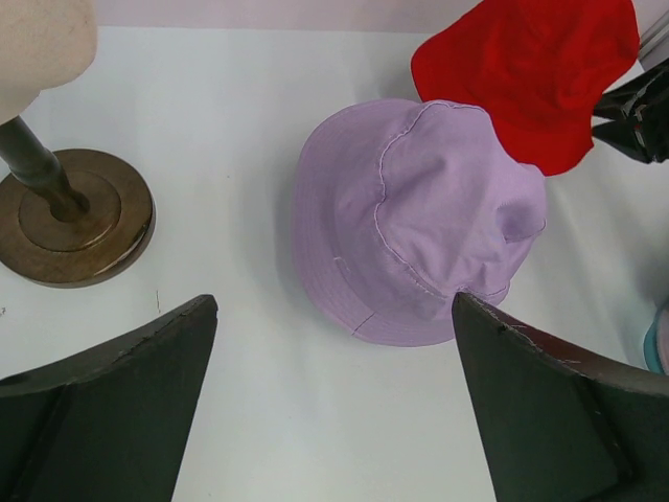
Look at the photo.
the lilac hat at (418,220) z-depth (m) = 0.266
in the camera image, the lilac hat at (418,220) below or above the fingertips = above
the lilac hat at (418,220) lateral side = right
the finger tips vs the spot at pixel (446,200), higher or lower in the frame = lower
